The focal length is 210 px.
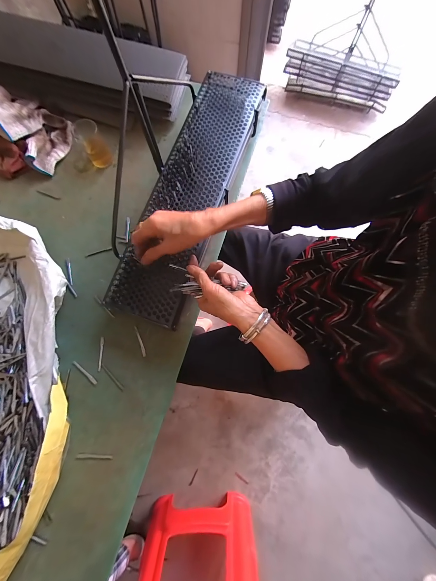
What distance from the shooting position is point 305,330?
1.270 ft

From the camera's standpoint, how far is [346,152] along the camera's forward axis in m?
1.29

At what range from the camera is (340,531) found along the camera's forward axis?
87.5 cm

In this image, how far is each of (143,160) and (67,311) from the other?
1.365 ft

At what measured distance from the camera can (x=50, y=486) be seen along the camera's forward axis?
14.57 inches

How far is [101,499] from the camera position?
1.271ft

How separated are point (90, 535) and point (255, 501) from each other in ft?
2.61

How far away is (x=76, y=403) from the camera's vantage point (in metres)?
0.42

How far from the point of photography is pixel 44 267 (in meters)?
0.42

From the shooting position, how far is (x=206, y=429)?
0.94 metres

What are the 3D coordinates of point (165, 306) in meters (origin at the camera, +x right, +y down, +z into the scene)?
(-0.097, 0.029, 0.394)

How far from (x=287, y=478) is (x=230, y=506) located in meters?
0.27

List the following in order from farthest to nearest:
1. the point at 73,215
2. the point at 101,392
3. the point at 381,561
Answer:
the point at 381,561, the point at 73,215, the point at 101,392

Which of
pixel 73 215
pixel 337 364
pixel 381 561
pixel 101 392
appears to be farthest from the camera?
pixel 381 561

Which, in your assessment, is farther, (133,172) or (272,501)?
(272,501)

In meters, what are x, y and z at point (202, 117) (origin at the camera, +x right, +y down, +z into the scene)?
(-0.035, -0.381, 0.466)

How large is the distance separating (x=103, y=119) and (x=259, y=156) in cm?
91.5

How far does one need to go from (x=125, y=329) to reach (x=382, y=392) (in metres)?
0.43

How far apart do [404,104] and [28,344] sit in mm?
2018

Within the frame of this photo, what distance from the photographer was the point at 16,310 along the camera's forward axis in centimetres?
45.0

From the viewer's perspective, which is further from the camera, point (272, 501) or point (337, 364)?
point (272, 501)

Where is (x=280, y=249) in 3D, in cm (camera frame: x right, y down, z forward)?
(15.2, -10.0, 52.0)
